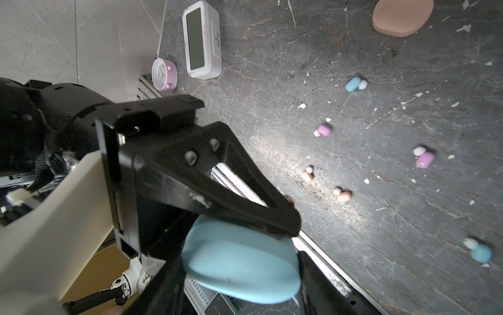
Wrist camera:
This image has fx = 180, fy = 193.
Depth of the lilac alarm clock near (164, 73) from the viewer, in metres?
0.499 metres
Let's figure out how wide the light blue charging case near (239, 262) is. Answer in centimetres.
3.3 centimetres
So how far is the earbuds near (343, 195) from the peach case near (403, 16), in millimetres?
239 millimetres
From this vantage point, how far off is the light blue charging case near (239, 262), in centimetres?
7.9 centimetres
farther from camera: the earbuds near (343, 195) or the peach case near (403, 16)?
the earbuds
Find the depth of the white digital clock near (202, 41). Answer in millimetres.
383 millimetres
